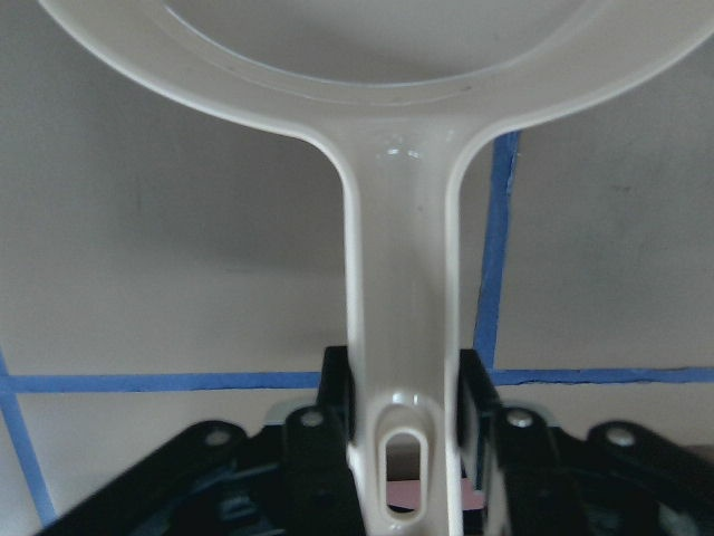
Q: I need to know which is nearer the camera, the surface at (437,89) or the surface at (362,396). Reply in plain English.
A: Measured from the camera, the closer of the surface at (437,89) and the surface at (362,396) is the surface at (362,396).
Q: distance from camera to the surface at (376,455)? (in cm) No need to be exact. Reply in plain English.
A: The depth of the surface at (376,455) is 15 centimetres.
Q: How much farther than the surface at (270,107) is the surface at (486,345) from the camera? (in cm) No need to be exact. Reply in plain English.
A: Measured from the camera, the surface at (486,345) sits behind the surface at (270,107) by 9 centimetres.
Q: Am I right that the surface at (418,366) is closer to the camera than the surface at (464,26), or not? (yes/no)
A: yes
